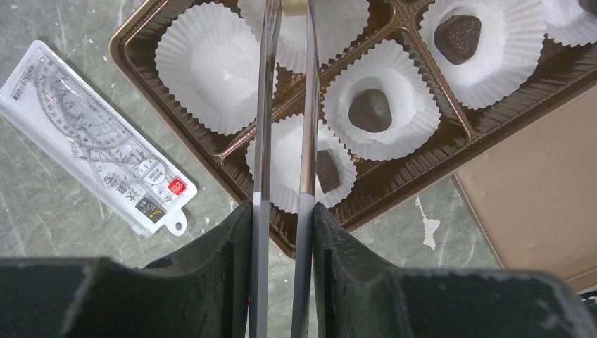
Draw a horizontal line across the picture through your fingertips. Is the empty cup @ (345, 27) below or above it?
In the picture, the empty cup @ (345, 27) is above the fingertips.
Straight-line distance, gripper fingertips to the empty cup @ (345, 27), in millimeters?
Estimated at 139 mm.
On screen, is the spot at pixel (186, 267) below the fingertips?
Yes.
